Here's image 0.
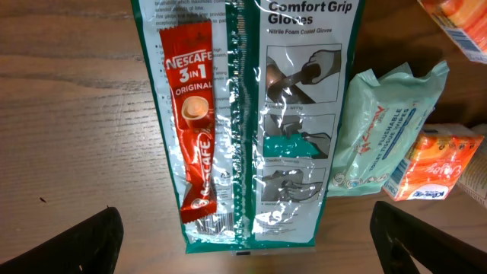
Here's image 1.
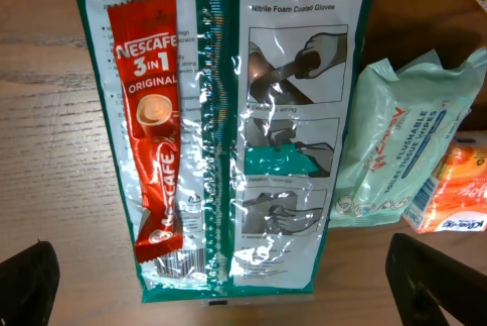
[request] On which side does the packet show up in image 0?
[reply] Right
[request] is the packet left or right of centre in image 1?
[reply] Right
